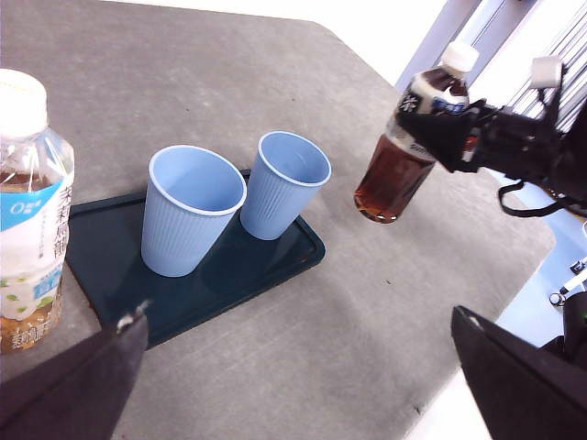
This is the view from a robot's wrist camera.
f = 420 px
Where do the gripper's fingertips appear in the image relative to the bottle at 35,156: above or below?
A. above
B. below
B
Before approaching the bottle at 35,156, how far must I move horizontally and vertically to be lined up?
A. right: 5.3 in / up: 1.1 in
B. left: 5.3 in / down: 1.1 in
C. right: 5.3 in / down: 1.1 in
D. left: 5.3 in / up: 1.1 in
D
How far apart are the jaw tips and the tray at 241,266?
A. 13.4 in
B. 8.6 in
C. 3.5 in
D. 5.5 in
A
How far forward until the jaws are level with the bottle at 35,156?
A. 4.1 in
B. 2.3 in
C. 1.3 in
A
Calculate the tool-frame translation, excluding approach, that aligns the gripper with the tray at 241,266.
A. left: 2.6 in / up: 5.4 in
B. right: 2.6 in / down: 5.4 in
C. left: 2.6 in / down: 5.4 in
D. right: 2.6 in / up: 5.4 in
C
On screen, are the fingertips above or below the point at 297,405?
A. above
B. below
A
